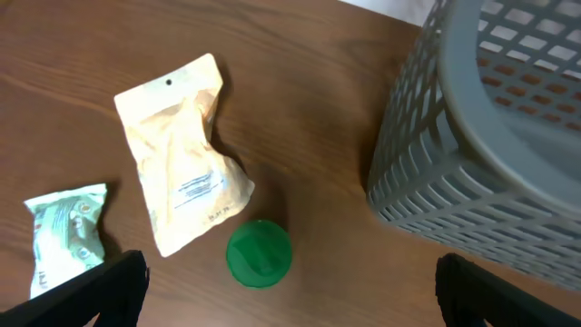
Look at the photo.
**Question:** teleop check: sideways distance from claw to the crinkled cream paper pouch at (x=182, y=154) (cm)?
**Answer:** Left by 13.4 centimeters.

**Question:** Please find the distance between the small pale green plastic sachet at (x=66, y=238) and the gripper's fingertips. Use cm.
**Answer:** 31.3 centimeters.

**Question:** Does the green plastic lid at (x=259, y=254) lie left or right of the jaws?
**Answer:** Left.

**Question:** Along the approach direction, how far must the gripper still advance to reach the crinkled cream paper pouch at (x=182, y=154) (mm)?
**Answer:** 258 millimeters.

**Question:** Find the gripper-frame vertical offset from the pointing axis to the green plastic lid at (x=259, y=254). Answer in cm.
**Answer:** Down by 13.3 centimeters.

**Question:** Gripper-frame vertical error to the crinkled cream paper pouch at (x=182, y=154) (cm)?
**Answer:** Down by 7.7 centimeters.

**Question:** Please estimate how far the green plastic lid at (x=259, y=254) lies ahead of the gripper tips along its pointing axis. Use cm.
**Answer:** 14.8 centimeters.

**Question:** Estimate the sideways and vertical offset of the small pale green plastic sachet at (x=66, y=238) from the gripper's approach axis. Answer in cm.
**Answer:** Left by 23.2 centimeters, down by 12.9 centimeters.

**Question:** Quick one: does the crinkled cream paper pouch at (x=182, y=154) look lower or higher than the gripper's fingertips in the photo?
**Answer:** Higher.

